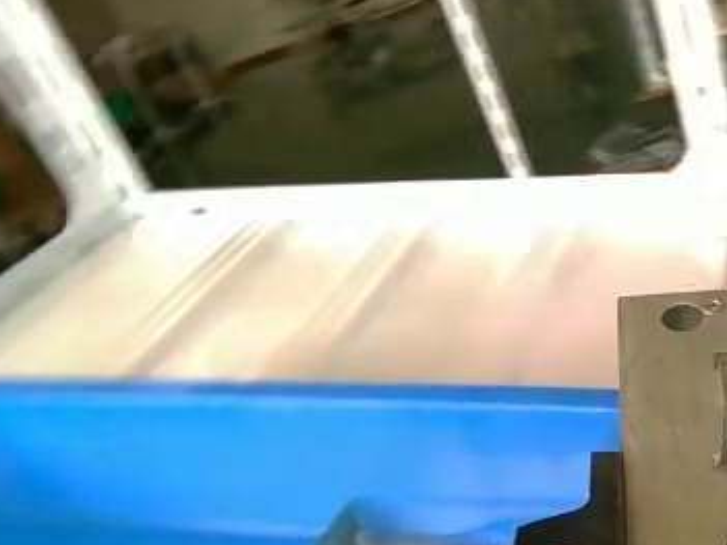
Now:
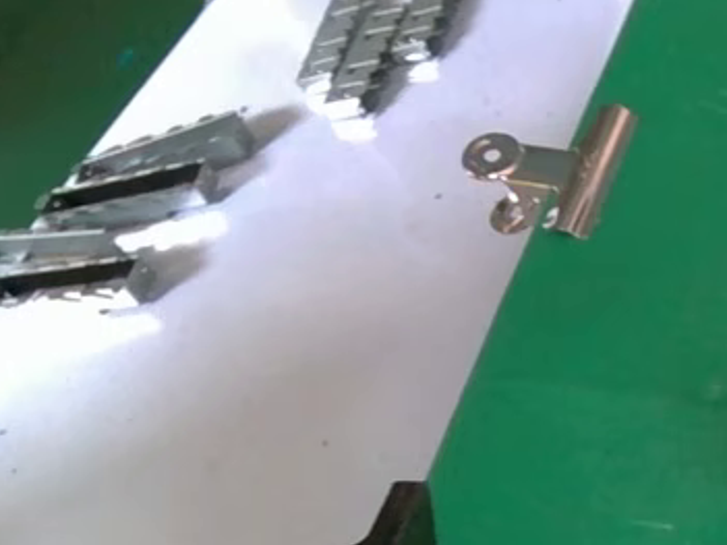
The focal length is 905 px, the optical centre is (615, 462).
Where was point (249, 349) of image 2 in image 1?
out of view
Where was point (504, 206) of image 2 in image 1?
out of view
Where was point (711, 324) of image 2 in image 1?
out of view
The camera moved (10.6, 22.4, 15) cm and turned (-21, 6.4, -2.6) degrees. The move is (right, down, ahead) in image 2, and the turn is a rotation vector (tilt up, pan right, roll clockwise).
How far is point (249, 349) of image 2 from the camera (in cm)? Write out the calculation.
Match in image 1: out of view, so can't triangulate
Depth by eye ≈ 56.4 cm
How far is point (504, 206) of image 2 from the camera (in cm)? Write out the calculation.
Match in image 1: out of view, so can't triangulate
Depth by eye ≈ 41.7 cm
